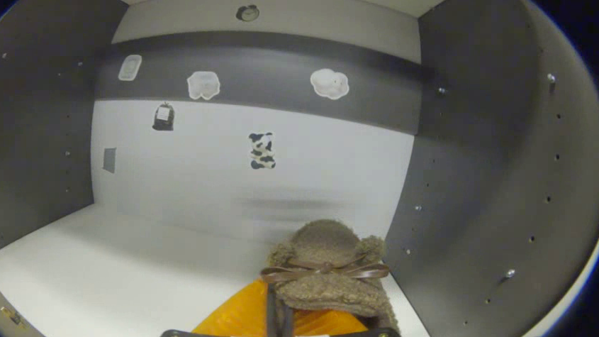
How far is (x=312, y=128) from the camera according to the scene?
297mm

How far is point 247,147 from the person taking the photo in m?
0.30

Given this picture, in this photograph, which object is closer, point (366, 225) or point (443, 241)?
point (443, 241)

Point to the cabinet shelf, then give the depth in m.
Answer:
(120,267), 0.185 m

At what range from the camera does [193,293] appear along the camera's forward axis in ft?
0.63

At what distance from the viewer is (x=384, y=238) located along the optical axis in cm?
33.7

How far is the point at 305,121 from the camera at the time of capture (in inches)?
11.59

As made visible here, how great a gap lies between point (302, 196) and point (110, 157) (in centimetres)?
31.9

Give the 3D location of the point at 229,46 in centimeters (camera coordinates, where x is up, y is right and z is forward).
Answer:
(19.3, -9.1, 26.6)

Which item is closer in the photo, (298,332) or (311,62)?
(298,332)

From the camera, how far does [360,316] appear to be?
0.09m

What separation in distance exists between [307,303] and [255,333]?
0.03 meters

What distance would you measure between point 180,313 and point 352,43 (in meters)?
0.42

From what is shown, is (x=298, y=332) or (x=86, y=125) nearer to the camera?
(x=298, y=332)

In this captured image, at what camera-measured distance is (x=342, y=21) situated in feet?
0.88

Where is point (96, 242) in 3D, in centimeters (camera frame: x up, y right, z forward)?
(-11.1, -27.3, 20.5)

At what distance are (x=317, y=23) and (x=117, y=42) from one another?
32.8cm

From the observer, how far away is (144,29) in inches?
9.55
